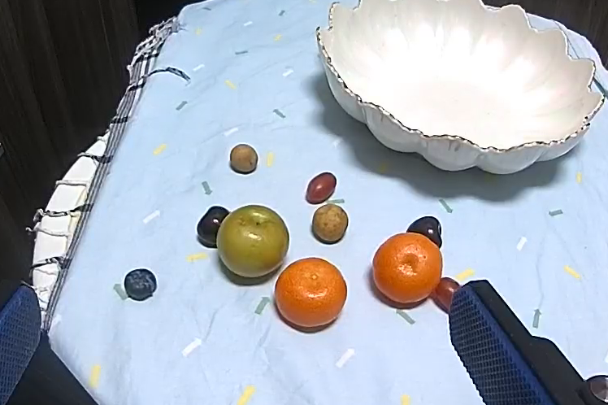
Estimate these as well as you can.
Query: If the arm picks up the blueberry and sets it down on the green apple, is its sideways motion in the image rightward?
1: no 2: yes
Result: 2
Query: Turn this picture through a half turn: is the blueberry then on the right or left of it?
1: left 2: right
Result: 2
